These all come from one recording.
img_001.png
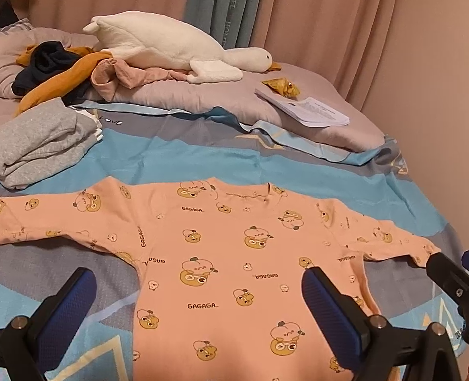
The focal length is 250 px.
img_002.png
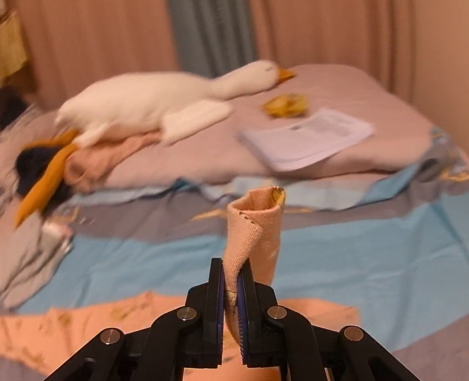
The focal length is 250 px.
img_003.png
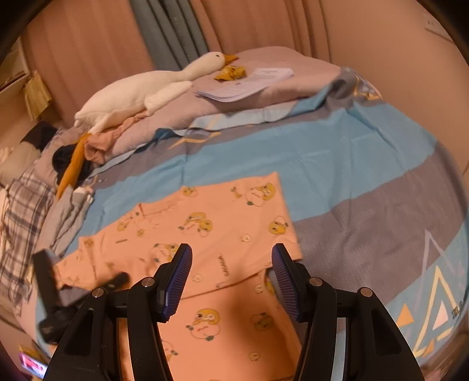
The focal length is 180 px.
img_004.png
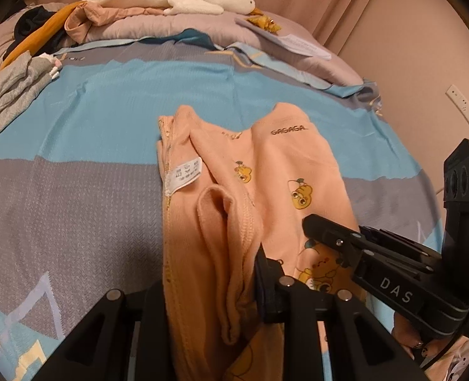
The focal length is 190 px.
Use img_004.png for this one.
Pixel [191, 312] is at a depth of 0.070 m.
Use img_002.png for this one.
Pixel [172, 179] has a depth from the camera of 0.567 m.
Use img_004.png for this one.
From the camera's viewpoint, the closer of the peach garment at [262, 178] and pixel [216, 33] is the peach garment at [262, 178].
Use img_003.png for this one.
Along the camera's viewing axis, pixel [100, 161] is 0.567 m out.
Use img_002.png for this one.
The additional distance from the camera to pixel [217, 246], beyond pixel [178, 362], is 0.367 m.
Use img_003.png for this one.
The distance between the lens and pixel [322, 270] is 0.193 m.
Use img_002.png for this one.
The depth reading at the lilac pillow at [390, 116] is 0.611 m.
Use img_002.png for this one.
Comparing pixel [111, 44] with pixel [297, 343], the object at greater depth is pixel [111, 44].
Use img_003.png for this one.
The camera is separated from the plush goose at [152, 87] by 0.609 m.
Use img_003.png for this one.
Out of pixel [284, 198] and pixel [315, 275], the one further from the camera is pixel [284, 198].
